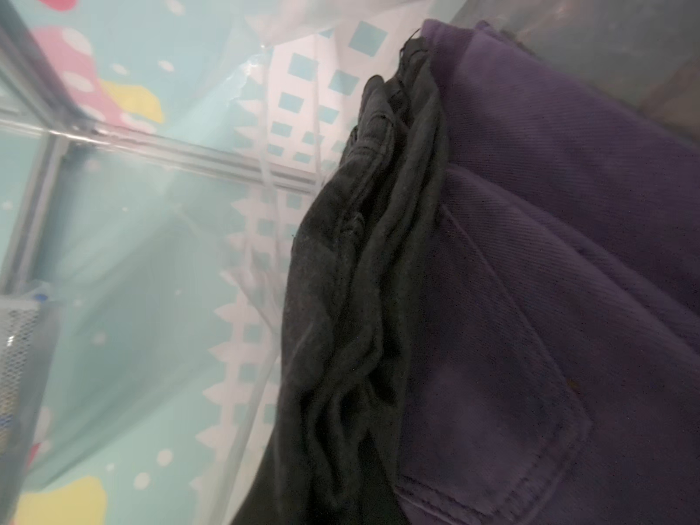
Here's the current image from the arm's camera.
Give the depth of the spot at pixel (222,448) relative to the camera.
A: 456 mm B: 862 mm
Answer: A
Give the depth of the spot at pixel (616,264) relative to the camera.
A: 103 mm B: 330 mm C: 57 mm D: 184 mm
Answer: A
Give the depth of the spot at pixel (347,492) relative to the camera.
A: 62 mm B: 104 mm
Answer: A
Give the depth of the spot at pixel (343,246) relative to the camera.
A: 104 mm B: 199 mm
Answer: A
